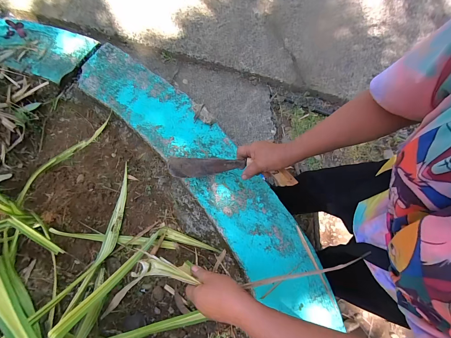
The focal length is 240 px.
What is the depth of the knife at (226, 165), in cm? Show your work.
Edge pixels: (167, 166), (295, 178)
Physical size across the view ≈ 29.3 cm
Apparent size = √((295 − 167)² + (178 − 166)²) = 129 px
Depth = focal length × physical size ÷ apparent size = 240 × 29.3 ÷ 129 = 54.5 cm
